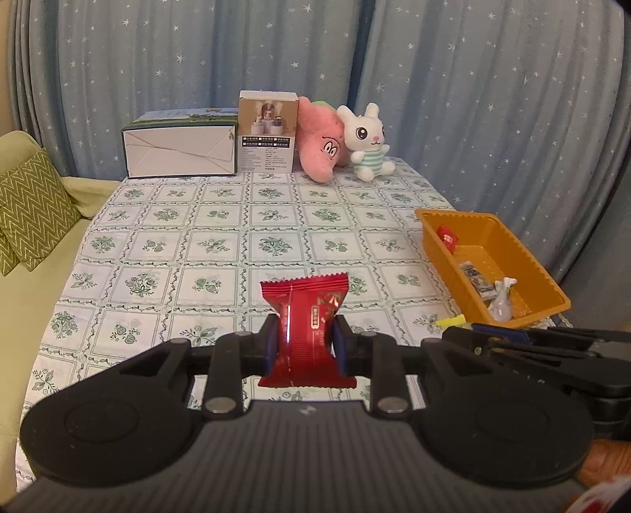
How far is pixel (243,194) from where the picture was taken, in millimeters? The depth is 590 millimeters.
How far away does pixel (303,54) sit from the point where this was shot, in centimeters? 75.2 centimeters or so.
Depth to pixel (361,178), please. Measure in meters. Approximately 0.687 meters.
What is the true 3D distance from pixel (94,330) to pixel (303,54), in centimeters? Best guess: 87.0 centimeters.
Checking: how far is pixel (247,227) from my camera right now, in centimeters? Roughly 50.3 centimeters from the viewpoint.
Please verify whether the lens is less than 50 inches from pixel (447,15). Yes
